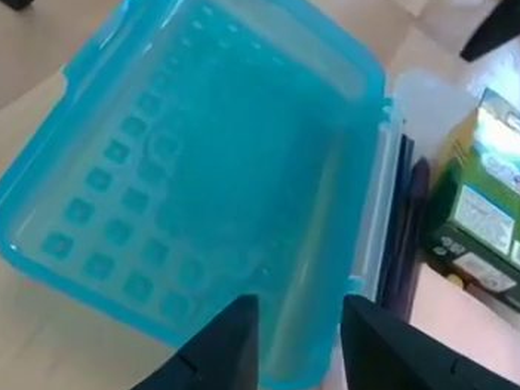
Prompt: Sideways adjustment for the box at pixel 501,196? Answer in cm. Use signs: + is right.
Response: 12.0

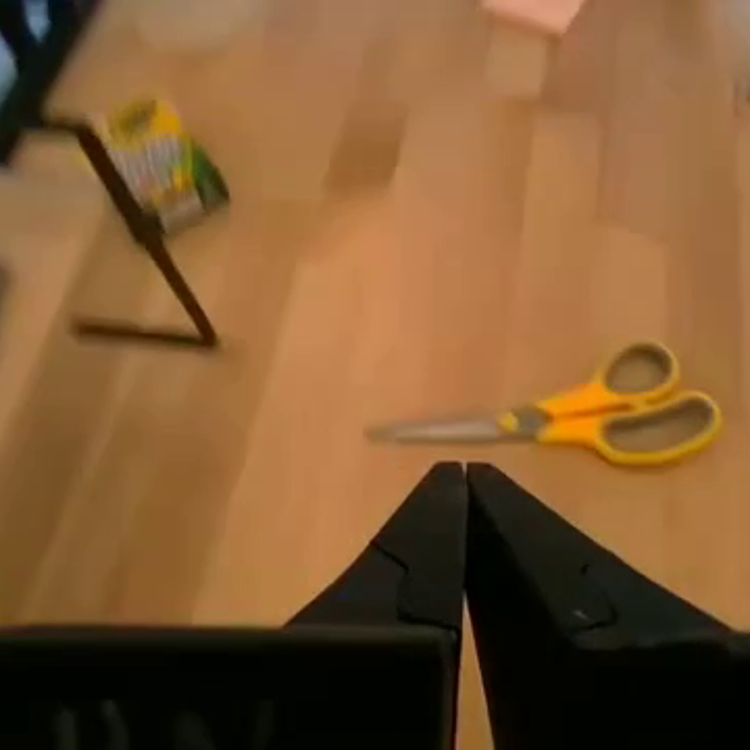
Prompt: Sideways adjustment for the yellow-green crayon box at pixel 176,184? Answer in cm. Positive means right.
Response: -16.2

